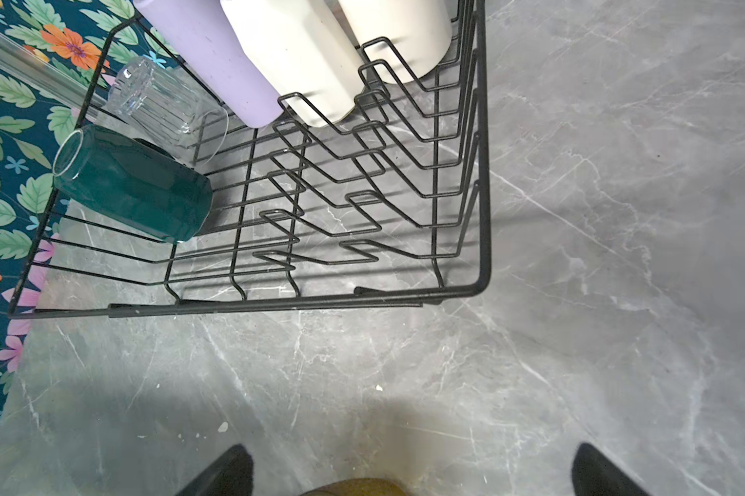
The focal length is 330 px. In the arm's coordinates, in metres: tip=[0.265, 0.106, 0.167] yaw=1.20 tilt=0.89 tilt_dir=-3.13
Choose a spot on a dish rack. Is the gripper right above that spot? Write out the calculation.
Dish rack: pixel (349, 219)
Where the gripper would land: (496, 426)
Offset right in the picture ≈ -0.125 m
Offset up in the picture ≈ 0.173 m
Picture right, in the arm's axes = (cos(yaw), sin(yaw)) = (cos(1.20), sin(1.20)) = (0.362, 0.932)
Picture up, in the arm's axes = (-sin(yaw), cos(yaw)) = (-0.932, 0.362)
Move = offset right × picture right + offset up × picture up = -0.125 × (0.362, 0.932) + 0.173 × (-0.932, 0.362) = (-0.206, -0.054) m
New position = tip + move = (0.265, 0.106) + (-0.206, -0.054) = (0.059, 0.052) m
Length of the move = √((-0.206)² + (-0.054)²) = 0.213 m
Lined up (within 0.02 m)? 0.213 ≥ 0.02, so no
